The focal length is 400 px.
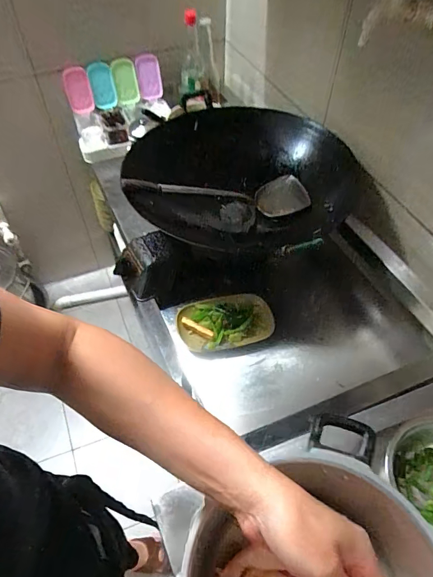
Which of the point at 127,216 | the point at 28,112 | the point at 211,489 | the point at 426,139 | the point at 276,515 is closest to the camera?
the point at 276,515

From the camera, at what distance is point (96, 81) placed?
132.2 centimetres

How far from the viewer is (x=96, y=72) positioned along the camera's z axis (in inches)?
51.58

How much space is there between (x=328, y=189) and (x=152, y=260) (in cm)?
46.2

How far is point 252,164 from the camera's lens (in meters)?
1.07

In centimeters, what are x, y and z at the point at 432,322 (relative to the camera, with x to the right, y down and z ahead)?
(43.9, 7.7, 82.1)

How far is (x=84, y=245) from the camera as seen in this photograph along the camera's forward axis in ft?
5.84

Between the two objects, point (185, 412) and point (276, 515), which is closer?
point (276, 515)

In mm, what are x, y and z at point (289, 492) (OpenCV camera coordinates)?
(52, 147, 266)

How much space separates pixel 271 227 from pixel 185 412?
0.68 meters

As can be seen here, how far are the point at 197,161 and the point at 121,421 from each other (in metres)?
0.93

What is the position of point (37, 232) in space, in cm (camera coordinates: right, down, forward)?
(-78.7, -22.5, 175.8)

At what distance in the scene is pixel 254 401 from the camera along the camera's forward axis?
0.73m

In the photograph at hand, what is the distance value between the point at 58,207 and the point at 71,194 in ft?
0.31

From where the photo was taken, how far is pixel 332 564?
0.24 m

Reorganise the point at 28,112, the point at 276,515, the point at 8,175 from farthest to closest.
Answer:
1. the point at 8,175
2. the point at 28,112
3. the point at 276,515

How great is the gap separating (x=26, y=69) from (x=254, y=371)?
1.22 metres

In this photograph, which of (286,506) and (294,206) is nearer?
(286,506)

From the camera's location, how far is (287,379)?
0.75 m

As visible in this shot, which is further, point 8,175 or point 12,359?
point 8,175

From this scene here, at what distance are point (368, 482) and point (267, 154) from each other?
32.84 inches

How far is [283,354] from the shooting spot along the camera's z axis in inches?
31.37

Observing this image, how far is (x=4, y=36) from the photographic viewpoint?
1294 mm
